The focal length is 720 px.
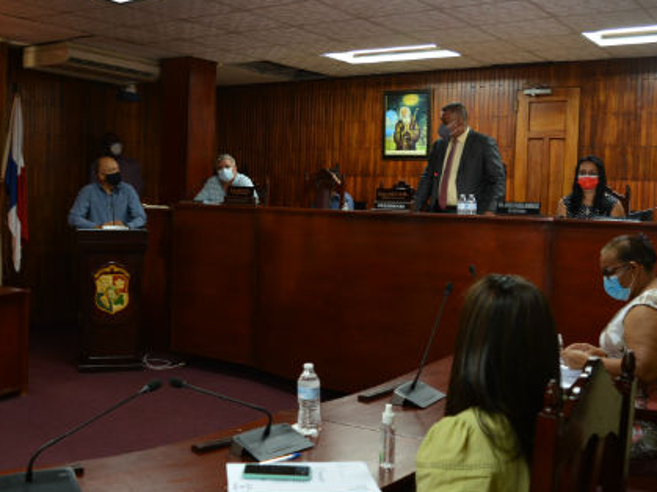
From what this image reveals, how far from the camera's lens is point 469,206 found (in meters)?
5.03

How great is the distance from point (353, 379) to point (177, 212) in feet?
7.37

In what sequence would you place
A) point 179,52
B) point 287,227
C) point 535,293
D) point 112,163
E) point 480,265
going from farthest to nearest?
point 179,52
point 112,163
point 287,227
point 480,265
point 535,293

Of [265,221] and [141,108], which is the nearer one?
[265,221]

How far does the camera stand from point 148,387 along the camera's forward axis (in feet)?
6.32

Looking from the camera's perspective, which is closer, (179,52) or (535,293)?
(535,293)

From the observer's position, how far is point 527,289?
1518 millimetres

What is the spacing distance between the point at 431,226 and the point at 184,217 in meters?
2.43

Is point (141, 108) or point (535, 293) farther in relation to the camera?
point (141, 108)

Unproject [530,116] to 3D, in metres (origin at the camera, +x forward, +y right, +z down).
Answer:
(8.35, 2.31, -1.48)

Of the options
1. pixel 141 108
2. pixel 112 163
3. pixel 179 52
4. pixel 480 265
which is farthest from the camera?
pixel 141 108

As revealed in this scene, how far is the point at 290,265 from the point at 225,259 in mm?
743

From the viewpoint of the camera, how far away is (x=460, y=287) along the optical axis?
4680mm

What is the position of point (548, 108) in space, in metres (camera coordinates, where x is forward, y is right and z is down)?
(8.25, 2.48, -1.55)

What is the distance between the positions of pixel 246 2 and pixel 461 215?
2455 mm

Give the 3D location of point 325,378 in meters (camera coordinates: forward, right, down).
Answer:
(5.31, -0.03, 0.98)

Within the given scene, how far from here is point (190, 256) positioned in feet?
20.3

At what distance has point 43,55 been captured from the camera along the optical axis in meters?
7.47

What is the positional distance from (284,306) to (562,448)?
4376 millimetres

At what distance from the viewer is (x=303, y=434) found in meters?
2.32

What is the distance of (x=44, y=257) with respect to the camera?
8250mm

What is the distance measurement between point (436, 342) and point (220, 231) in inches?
84.7

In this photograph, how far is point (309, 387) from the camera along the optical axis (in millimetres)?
2347
